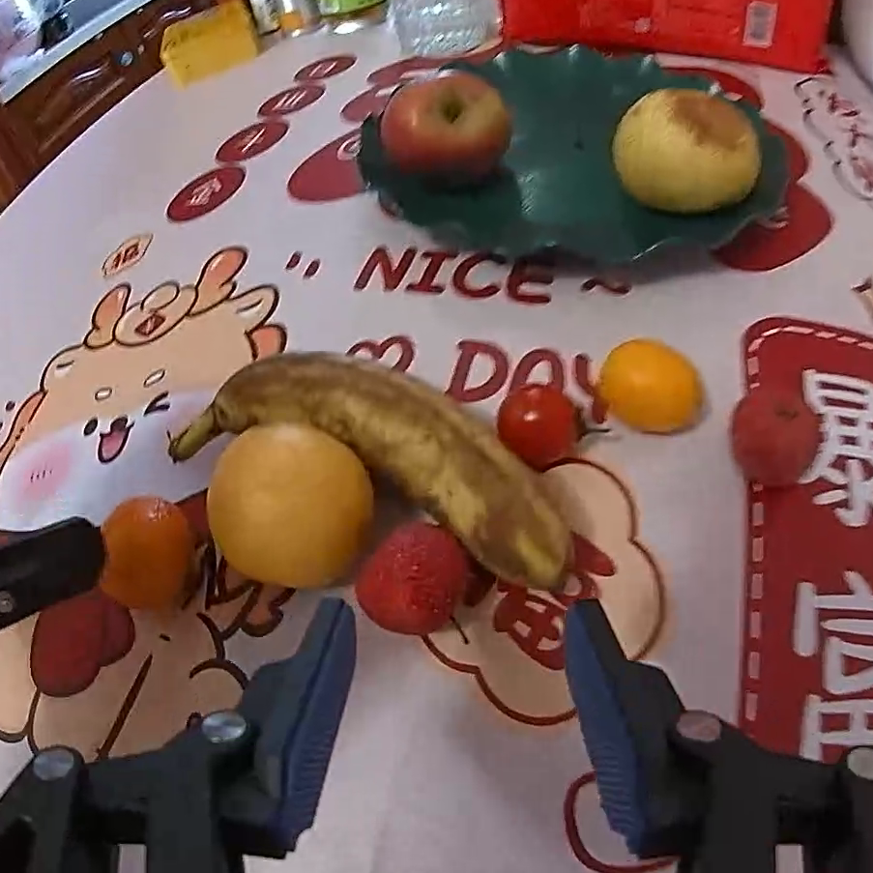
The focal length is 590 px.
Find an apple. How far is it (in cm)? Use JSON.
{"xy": [443, 128], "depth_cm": 25.2}
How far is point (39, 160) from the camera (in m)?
0.988
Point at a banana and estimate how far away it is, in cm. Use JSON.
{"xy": [410, 433], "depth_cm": 18.3}
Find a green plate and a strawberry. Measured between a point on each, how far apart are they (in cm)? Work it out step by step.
Green plate: pixel (555, 193), depth ≈ 28.0 cm
Strawberry: pixel (410, 586), depth ≈ 16.2 cm
Offset in the image plane ≈ 18.3 cm
Depth offset = 28.0 − 16.2 = 11.8 cm
Total distance = √(offset in the image plane² + depth offset²) = √(18.3² + 11.8²) = 21.8 cm
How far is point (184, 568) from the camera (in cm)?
18.4
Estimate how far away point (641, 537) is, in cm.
18.9
